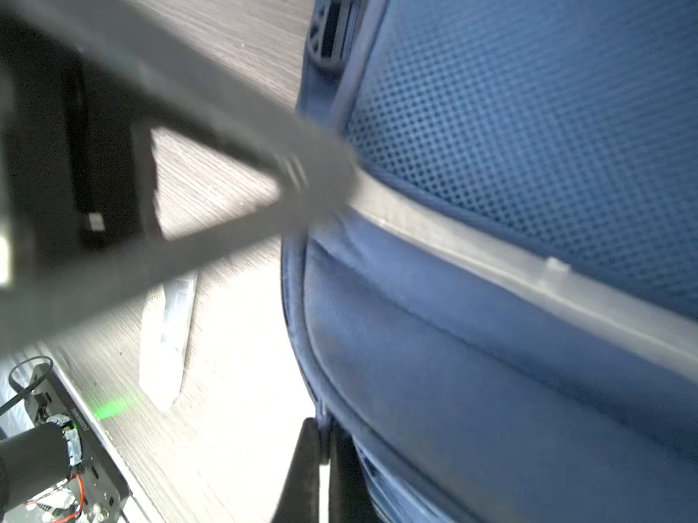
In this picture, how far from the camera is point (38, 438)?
Approximately 11 inches.

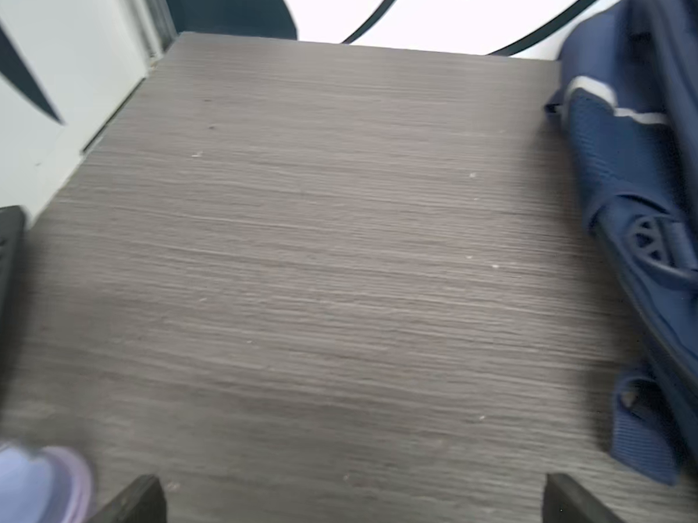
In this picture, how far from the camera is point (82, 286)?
Approximately 9 inches.

